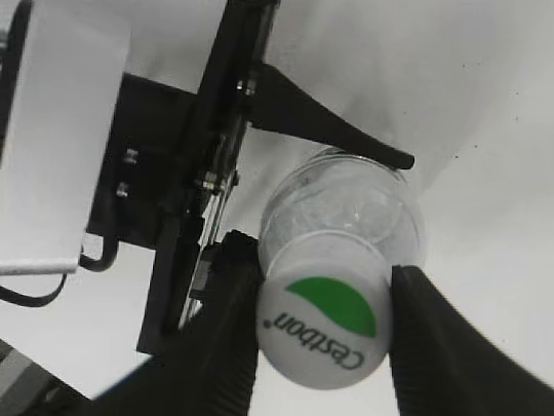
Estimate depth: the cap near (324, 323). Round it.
Roughly 11 cm.
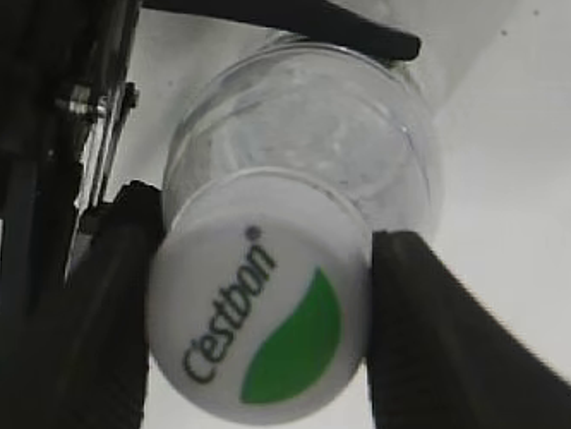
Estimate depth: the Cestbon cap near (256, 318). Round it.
Roughly 11 cm.
